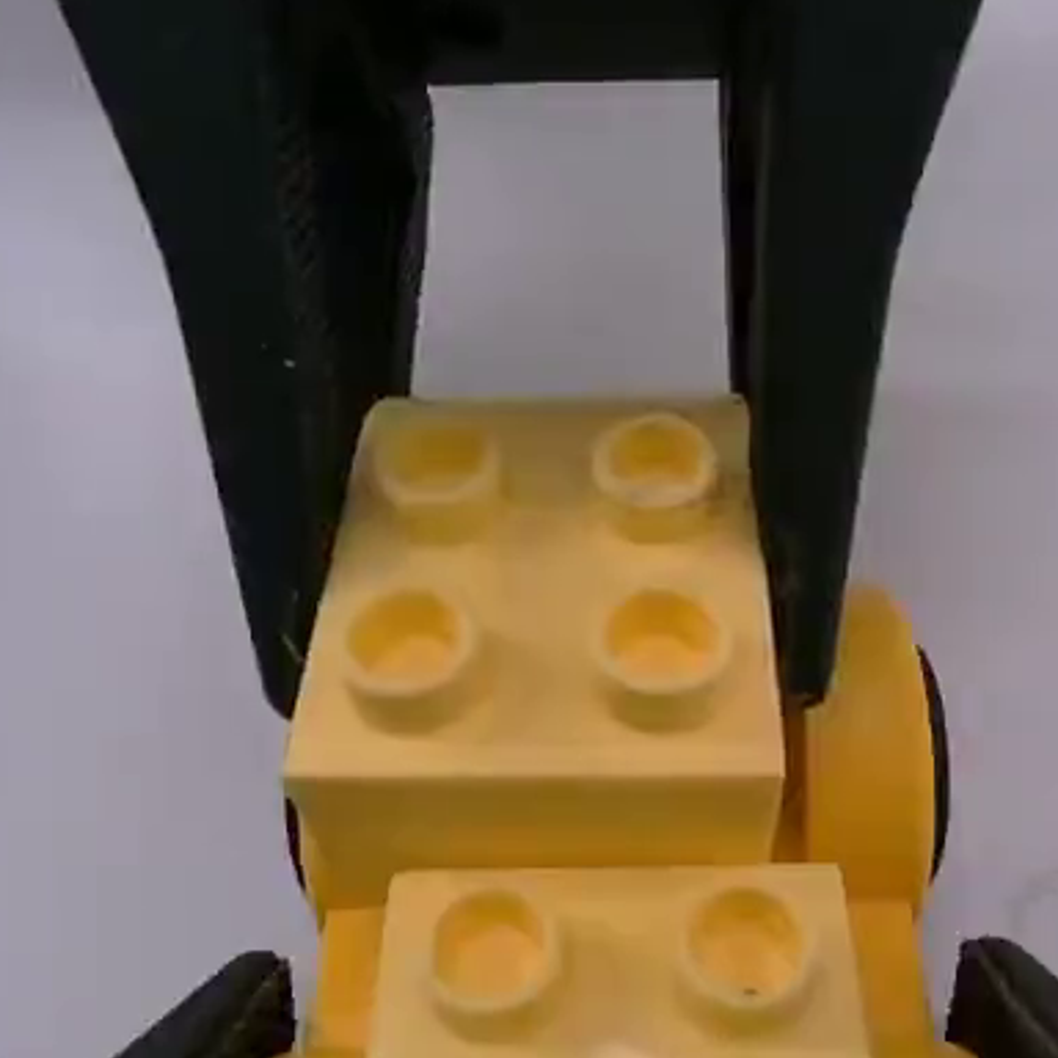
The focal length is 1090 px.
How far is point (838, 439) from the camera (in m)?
0.078
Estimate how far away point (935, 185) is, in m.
0.219
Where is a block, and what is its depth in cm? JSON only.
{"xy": [544, 684], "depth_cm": 7.4}
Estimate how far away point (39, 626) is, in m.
0.146
